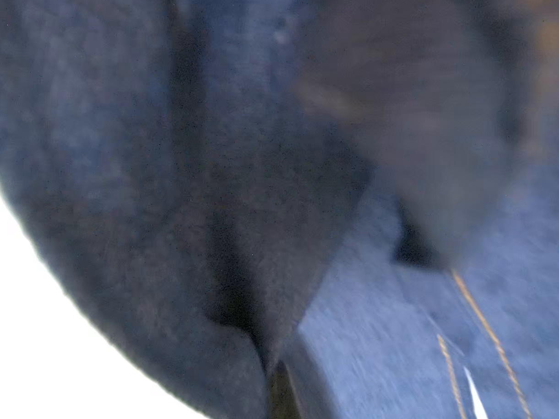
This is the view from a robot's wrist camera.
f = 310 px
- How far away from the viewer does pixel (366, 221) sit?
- 8.8 centimetres
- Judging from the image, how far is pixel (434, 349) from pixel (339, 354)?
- 3.2 centimetres
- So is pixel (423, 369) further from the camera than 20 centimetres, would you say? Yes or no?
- No
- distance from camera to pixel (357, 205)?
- 8.6 centimetres
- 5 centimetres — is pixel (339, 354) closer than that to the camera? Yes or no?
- No
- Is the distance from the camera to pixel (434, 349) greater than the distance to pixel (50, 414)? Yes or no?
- No
